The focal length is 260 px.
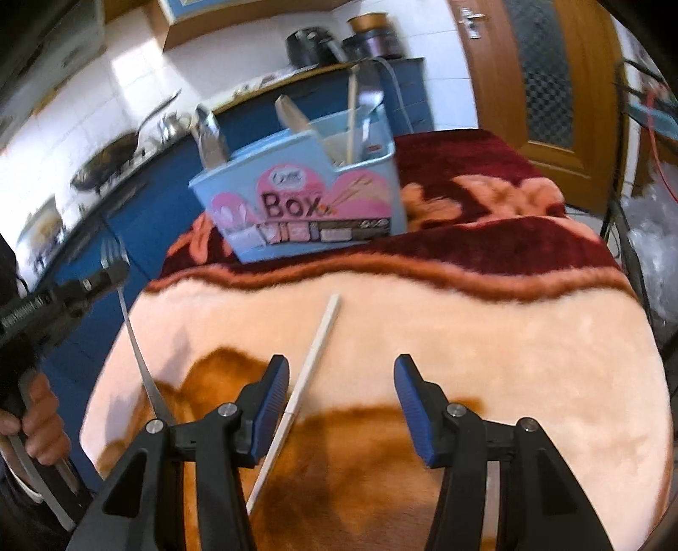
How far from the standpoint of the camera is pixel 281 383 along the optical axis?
0.104 meters

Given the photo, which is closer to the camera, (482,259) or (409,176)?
(482,259)

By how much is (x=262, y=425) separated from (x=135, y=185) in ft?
2.563

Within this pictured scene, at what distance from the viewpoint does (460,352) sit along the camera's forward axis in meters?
0.132

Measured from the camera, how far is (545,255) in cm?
14.9

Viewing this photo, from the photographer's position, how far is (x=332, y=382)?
0.147 meters

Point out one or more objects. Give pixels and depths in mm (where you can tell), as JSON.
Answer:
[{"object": "pale chopstick", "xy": [308, 363], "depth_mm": 157}, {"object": "fork", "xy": [131, 335]}]

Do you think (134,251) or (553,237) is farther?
(134,251)

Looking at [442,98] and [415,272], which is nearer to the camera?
[415,272]

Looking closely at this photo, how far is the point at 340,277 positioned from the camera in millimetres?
203

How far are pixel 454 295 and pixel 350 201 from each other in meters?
0.109

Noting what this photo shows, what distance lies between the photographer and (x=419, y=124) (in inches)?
45.99

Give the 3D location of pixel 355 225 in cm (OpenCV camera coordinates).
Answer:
(1.3, -5.9, 21.8)

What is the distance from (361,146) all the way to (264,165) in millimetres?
93

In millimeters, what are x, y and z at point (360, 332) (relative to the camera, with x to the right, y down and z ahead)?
(13, 24, 164)

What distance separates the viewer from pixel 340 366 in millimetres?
152

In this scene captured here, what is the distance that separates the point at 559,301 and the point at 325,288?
0.565 ft

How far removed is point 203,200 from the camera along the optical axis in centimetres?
22.0
